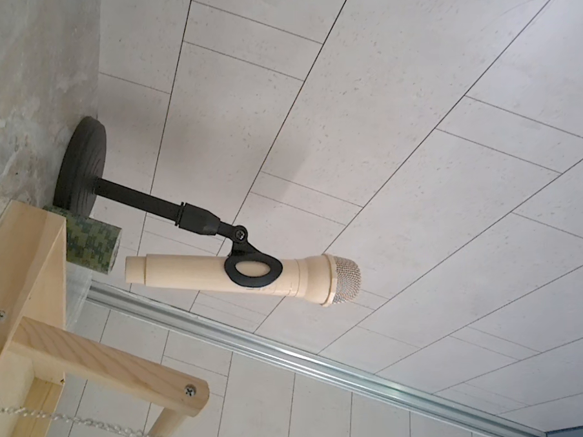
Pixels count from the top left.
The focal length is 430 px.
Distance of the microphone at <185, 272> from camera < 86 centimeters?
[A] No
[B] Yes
[B] Yes
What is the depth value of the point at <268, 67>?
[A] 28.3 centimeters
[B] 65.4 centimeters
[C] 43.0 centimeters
[C] 43.0 centimeters
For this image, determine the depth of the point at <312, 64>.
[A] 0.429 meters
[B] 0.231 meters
[A] 0.429 meters
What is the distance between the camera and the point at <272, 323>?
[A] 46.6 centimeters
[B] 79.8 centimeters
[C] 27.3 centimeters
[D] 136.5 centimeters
[B] 79.8 centimeters
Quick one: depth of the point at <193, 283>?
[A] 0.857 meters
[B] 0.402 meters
[B] 0.402 meters
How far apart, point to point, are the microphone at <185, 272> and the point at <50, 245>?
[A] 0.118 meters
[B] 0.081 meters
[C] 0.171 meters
[C] 0.171 meters
